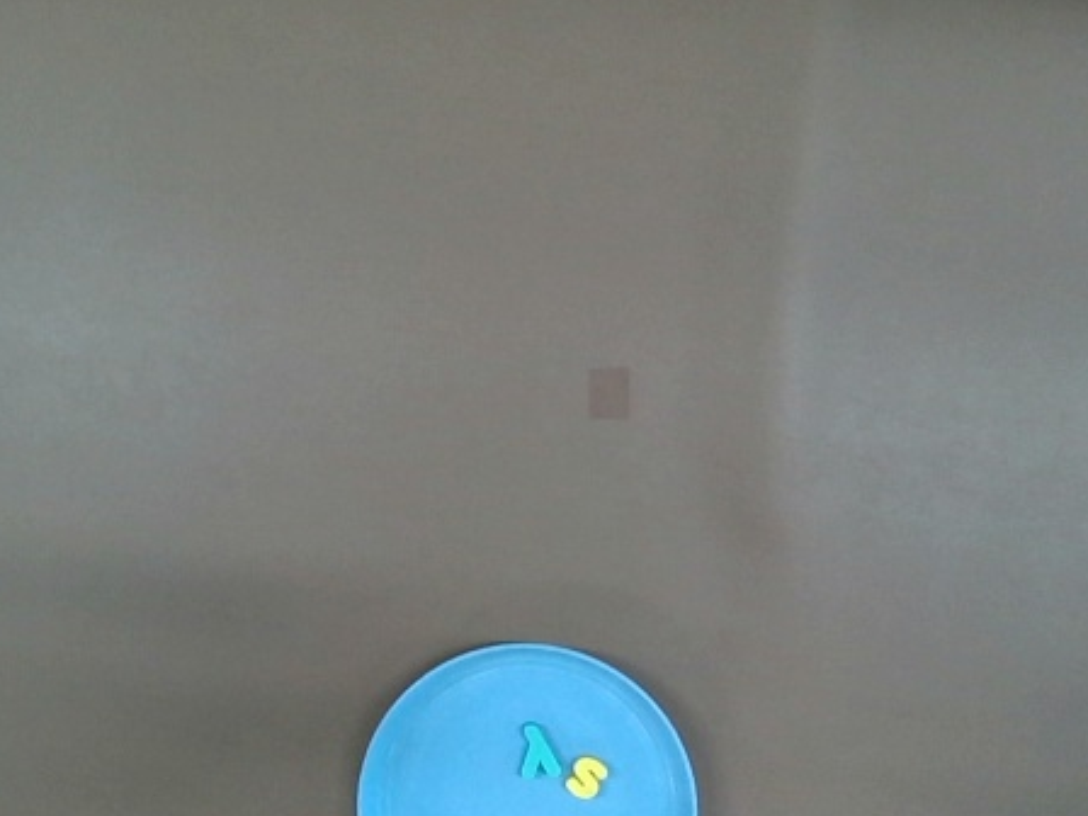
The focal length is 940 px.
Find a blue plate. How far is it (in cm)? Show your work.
Pixel: (482, 780)
Edge pixels: (358, 809), (695, 809)
Apparent span = 695 - 358 = 337 px
Real span ≈ 19.7 cm
Distance = focal length * real span / apparent span = 940 * 19.7 / 337 = 54.9 cm
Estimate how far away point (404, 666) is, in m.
0.568
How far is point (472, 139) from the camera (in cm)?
54.5
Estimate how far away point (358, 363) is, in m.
0.558
